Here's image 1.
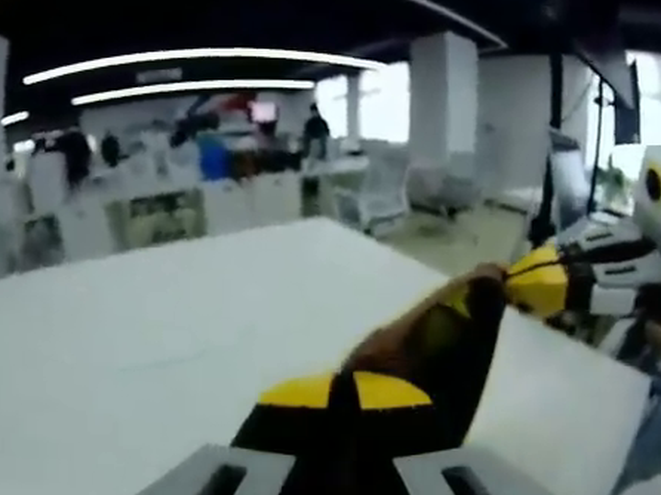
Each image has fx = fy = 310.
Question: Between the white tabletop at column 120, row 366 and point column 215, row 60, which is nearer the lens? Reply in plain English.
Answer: The white tabletop at column 120, row 366.

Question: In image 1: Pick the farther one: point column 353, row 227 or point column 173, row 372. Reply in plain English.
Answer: Point column 353, row 227 is farther.

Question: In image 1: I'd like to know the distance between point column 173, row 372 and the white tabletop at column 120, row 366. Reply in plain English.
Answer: Roughly 0.4 feet in a straight line.

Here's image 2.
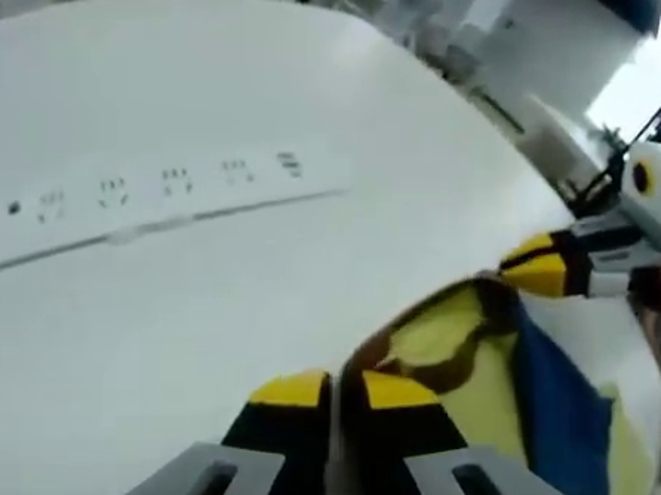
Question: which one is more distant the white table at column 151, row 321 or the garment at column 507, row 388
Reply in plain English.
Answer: It's the garment.

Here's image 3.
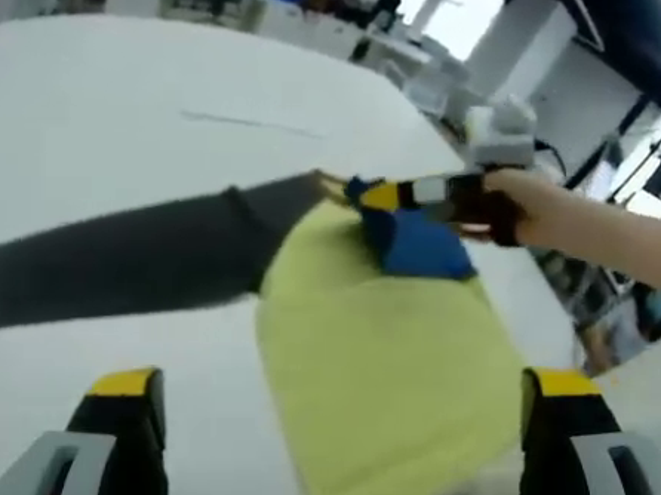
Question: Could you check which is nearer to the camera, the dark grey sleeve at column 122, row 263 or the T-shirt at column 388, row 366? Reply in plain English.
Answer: It looks like the dark grey sleeve is nearer.

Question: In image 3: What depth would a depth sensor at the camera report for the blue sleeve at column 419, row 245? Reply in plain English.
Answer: About 1.5 feet.

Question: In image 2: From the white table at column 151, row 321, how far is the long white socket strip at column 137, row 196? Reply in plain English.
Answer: Approximately 0.3 feet.

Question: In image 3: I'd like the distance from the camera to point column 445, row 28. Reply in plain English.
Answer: The depth is 14.6 feet.

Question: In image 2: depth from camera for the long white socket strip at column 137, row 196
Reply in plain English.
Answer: 0.5 feet or so.

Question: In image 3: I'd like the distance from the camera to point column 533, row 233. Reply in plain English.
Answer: It's roughly 0.8 feet from the lens.

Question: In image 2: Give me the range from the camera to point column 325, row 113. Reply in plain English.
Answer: Somewhere near 1.0 feet.

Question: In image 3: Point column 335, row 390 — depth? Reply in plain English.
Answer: That's 0.9 feet.

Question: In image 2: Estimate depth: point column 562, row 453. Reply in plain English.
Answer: Its depth is about 0.5 feet.

